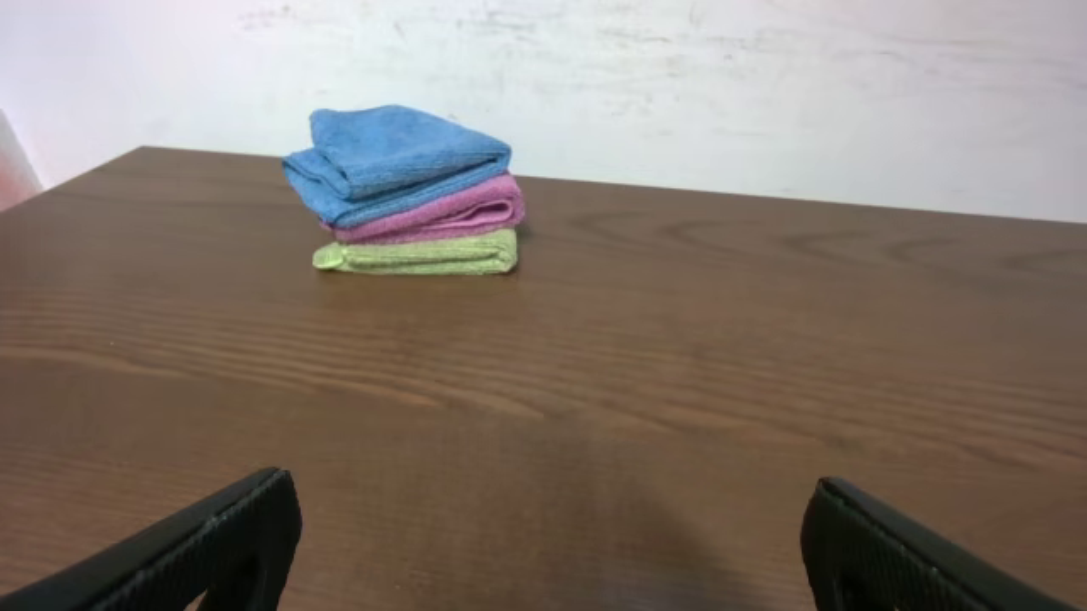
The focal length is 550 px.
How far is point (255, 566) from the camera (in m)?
0.083
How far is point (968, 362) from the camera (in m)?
0.374
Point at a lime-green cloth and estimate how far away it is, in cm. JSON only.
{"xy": [473, 255], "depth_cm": 43.0}
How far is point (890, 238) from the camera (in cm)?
51.9
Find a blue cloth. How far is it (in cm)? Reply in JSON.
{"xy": [394, 158], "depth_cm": 41.2}
